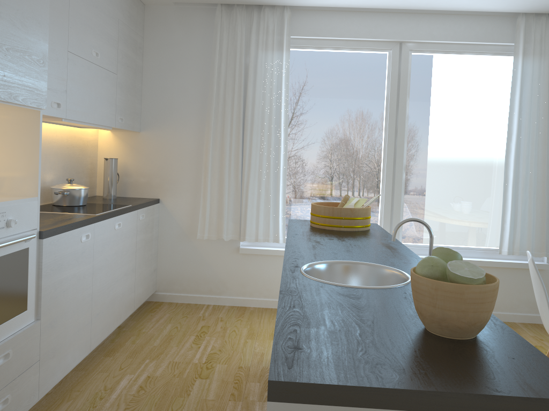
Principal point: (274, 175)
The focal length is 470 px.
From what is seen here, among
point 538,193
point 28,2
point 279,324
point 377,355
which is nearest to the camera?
point 377,355

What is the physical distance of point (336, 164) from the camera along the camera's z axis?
4352 mm

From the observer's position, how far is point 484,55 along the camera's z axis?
4248 mm

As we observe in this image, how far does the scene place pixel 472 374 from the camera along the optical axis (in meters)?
0.93

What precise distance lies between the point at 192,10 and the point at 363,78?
65.4 inches

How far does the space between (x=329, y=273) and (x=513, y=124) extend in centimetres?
303

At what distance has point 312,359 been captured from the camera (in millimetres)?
966

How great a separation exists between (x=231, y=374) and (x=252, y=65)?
253cm

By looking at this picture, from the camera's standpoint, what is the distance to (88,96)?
324cm

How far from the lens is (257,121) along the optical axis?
13.8 ft

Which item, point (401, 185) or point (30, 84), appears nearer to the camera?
point (30, 84)

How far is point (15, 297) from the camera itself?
7.11 ft

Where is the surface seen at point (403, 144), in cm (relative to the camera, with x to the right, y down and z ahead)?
(117, -28, 429)

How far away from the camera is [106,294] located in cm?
319

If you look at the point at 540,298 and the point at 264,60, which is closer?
the point at 540,298

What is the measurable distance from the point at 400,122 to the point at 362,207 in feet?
5.11

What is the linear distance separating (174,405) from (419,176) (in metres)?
2.84

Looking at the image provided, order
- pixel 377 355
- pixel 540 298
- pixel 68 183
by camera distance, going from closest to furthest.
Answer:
1. pixel 377 355
2. pixel 540 298
3. pixel 68 183

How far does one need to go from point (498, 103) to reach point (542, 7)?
846mm

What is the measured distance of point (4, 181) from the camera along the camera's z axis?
2.33m

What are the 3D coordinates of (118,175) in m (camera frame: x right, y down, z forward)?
(-1.40, 0.00, 4.28)

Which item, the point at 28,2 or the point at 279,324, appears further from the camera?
the point at 28,2

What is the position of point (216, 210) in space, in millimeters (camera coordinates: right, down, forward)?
(-520, 313, 4242)
